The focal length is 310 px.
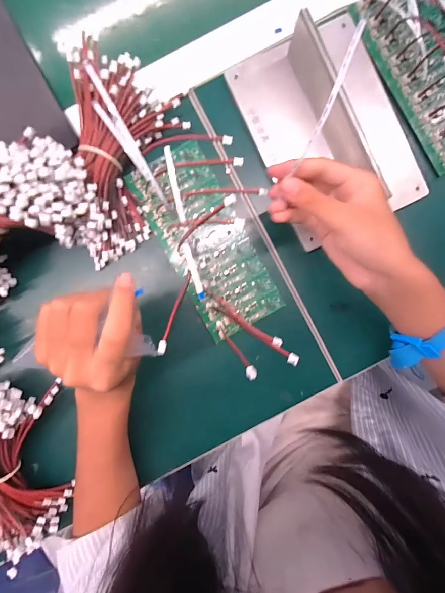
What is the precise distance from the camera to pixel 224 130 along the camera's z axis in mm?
340

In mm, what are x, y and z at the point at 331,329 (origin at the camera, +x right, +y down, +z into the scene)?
(119, 35, 336)

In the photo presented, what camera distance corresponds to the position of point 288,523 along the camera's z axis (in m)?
0.28

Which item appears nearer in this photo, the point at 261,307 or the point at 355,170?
the point at 355,170

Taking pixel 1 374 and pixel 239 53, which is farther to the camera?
pixel 1 374

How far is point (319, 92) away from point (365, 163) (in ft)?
0.27

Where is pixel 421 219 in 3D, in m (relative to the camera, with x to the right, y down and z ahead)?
(0.291, -0.112, 0.448)

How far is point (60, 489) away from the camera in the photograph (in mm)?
328

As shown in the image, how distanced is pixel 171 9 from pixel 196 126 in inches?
25.75

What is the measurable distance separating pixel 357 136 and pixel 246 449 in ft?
1.06

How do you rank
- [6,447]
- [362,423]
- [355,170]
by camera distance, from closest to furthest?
[355,170] → [6,447] → [362,423]

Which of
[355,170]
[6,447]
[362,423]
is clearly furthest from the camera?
[362,423]

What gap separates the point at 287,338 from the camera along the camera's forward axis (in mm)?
340

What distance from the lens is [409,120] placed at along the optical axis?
31.8cm

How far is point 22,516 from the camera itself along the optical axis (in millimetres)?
303

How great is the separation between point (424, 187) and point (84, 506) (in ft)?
1.49

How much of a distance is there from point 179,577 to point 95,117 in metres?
0.36

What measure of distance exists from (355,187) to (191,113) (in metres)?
0.19

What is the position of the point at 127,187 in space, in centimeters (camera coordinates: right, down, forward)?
(-9.8, -11.2, 32.0)

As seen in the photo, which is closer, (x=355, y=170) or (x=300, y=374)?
(x=355, y=170)

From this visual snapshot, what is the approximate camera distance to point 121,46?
0.75 meters

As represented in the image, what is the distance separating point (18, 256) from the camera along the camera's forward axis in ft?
1.06

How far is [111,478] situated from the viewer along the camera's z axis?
0.28 meters
